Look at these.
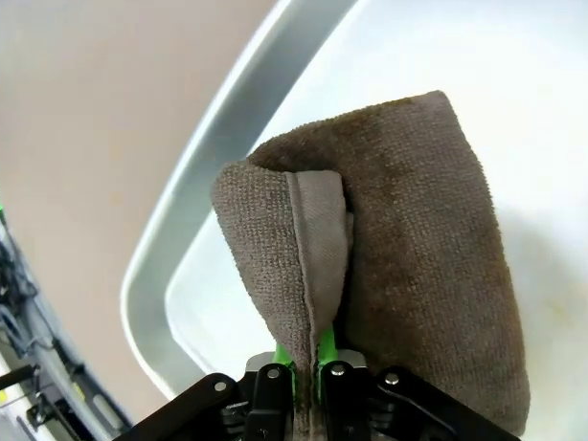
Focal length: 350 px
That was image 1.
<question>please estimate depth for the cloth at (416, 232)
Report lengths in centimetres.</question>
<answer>Approximately 11.2 cm.</answer>
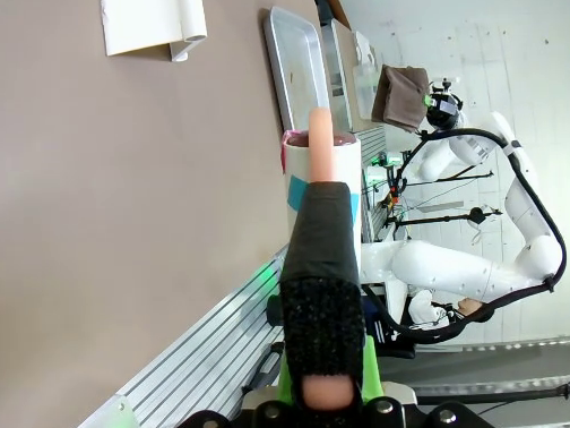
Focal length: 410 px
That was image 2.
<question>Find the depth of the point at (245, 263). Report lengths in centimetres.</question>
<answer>Approximately 63.6 cm.</answer>
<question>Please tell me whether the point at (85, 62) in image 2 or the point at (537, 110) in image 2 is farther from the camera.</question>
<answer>The point at (537, 110) in image 2.</answer>
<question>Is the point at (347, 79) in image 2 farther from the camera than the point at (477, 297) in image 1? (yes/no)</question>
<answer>Yes.</answer>
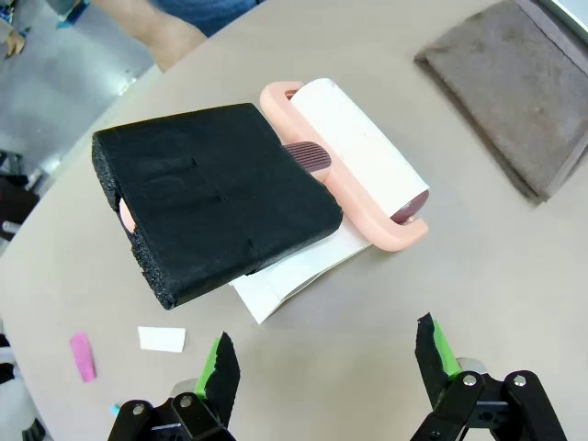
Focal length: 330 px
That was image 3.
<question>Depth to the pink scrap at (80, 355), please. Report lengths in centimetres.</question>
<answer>Approximately 26.7 cm.</answer>
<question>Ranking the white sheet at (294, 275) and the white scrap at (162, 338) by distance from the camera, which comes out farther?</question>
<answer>The white scrap.</answer>
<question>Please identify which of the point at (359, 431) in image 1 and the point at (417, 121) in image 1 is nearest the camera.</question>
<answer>The point at (359, 431) in image 1.</answer>
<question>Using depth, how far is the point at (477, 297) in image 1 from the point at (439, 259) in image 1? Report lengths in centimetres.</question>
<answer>Approximately 2.0 cm.</answer>
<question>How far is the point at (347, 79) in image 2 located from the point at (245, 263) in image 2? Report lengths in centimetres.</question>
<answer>Approximately 164.7 cm.</answer>
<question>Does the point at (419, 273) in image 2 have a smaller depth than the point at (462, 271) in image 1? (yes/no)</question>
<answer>No.</answer>
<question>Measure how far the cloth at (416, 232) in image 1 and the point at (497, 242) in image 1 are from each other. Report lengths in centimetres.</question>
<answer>Approximately 3.2 cm.</answer>
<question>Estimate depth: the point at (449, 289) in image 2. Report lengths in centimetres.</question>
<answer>Approximately 93.9 cm.</answer>
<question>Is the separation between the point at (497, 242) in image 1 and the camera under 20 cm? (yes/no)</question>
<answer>Yes.</answer>
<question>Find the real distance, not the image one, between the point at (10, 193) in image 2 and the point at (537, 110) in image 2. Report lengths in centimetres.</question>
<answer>Approximately 387.4 cm.</answer>
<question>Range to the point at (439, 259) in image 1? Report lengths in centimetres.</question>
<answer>Approximately 11.1 cm.</answer>
